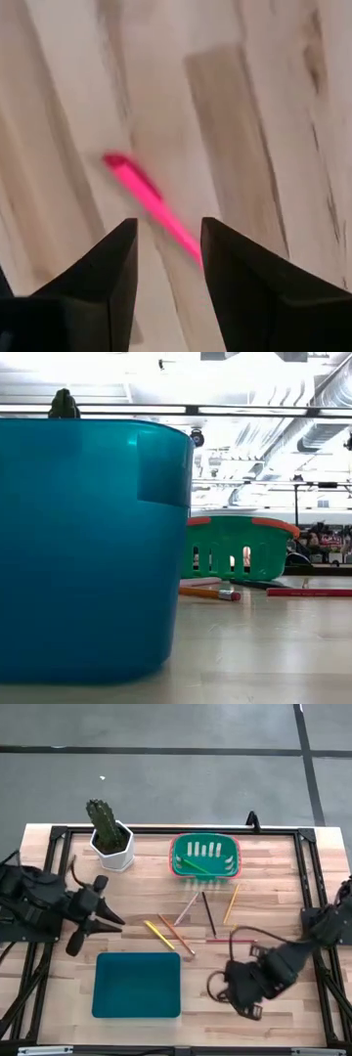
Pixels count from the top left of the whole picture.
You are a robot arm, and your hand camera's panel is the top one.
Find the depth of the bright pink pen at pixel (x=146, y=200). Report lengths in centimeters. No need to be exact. 23 cm
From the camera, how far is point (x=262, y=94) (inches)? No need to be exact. 9 in
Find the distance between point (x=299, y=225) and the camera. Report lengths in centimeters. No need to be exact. 25 cm
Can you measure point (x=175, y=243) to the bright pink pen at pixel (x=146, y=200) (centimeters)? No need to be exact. 4 cm
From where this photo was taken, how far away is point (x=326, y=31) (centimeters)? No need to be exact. 21 cm
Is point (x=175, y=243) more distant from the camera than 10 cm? yep
